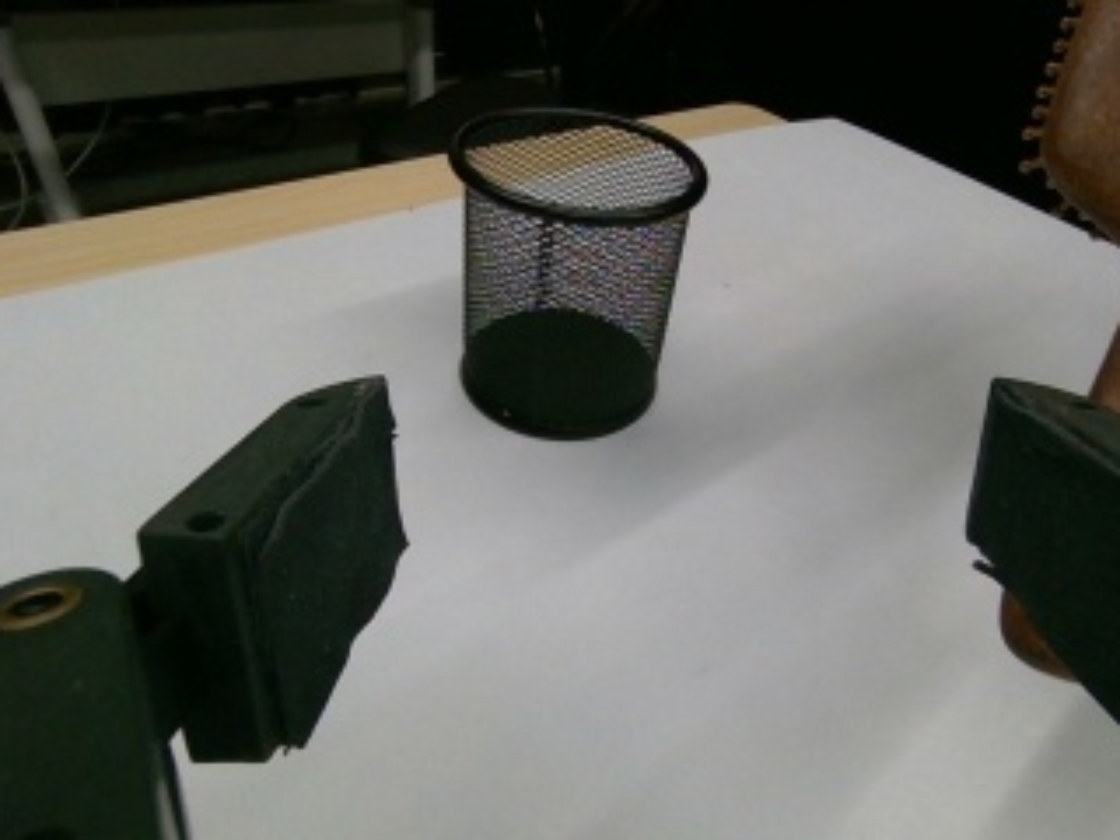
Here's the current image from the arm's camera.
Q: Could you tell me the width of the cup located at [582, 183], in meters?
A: My estimate is 0.076 m.
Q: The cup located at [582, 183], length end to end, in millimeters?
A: I make the cup located at [582, 183] about 129 mm.
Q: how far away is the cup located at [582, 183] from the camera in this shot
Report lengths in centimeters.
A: The camera is 30.3 cm from the cup located at [582, 183].
